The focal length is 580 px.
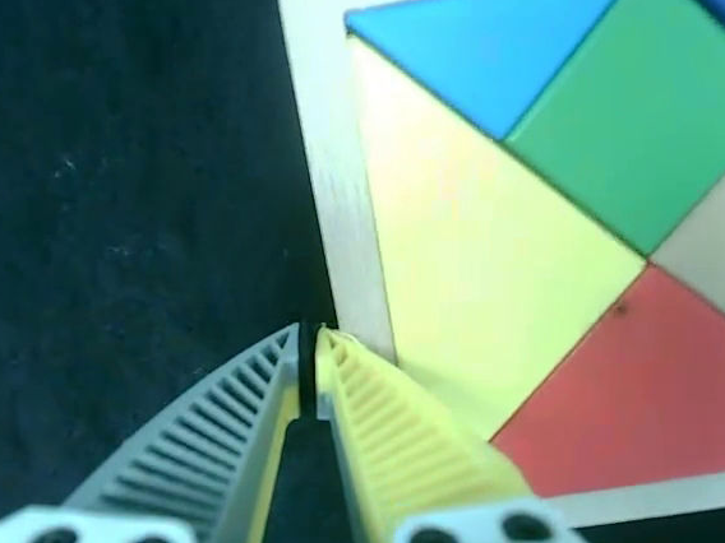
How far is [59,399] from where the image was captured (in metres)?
0.122

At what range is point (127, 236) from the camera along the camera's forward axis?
4.41 inches

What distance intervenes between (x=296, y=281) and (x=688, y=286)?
0.088 metres

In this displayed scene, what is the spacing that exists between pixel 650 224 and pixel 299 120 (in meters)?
0.079

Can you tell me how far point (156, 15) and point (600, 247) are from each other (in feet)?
0.334

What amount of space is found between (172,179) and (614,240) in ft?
0.309

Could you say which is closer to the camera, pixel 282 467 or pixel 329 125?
pixel 329 125

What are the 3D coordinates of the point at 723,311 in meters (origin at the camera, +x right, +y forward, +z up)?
(0.081, 0.136, -0.009)

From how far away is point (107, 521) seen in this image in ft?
0.271

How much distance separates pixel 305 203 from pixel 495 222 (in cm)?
4.4

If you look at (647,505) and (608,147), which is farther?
(647,505)

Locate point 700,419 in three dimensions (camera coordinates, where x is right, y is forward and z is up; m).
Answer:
(0.081, 0.145, -0.036)

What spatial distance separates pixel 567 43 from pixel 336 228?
0.058m

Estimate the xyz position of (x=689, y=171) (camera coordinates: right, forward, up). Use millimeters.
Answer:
(69, 125, 21)

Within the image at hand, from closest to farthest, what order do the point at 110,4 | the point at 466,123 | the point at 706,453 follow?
the point at 110,4 → the point at 466,123 → the point at 706,453

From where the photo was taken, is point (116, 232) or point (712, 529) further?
point (712, 529)

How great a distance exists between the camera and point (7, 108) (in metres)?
0.104

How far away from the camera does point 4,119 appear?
104 millimetres

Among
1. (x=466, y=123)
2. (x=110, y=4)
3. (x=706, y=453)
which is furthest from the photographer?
(x=706, y=453)

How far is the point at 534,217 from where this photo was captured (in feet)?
0.421

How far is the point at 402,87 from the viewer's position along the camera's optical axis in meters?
0.119

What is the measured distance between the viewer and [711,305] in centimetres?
13.6

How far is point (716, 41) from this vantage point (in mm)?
116
